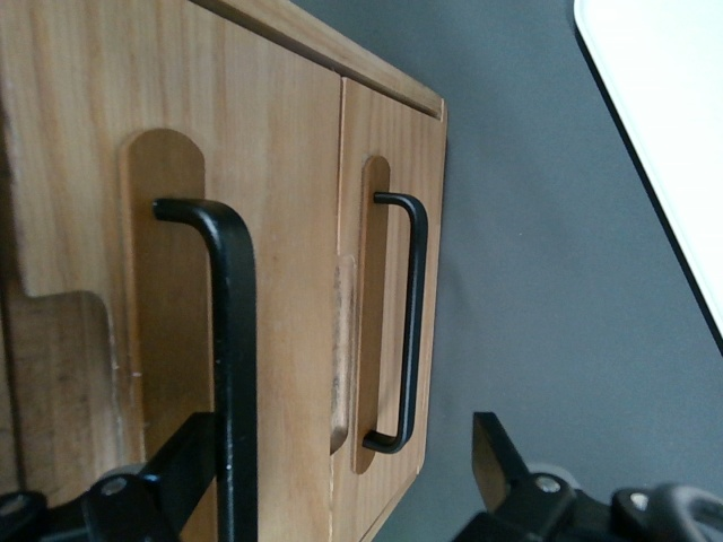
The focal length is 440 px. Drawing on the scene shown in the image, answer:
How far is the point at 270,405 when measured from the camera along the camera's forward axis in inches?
7.87

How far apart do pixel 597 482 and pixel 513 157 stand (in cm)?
27.4

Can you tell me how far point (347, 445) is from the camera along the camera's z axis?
27.3cm

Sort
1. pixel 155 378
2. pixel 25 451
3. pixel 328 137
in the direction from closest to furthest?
1. pixel 25 451
2. pixel 155 378
3. pixel 328 137

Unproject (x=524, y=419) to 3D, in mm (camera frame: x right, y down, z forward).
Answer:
(137, 128, 375)

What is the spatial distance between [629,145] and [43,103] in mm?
338

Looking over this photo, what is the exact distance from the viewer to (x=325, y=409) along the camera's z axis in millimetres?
245

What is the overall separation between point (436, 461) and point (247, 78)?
0.38 meters

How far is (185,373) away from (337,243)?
0.361 ft

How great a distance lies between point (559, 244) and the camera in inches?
13.44

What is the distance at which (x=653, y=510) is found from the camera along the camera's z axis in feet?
0.28

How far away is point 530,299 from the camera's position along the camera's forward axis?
1.176 ft

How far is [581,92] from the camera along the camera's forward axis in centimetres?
31.8

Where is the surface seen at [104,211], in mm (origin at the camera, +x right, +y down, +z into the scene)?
(-74, -17, 121)

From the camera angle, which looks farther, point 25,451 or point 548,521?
point 25,451

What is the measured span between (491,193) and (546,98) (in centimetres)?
8.1

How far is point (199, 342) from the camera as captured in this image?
0.499ft

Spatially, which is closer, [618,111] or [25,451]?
[25,451]

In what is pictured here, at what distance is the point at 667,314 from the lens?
312mm

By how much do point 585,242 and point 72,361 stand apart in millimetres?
331

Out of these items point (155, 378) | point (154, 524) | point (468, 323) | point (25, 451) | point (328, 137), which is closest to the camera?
point (154, 524)

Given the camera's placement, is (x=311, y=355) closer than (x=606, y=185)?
Yes

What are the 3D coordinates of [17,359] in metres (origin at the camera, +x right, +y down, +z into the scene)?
(-0.088, 0.022, 0.109)
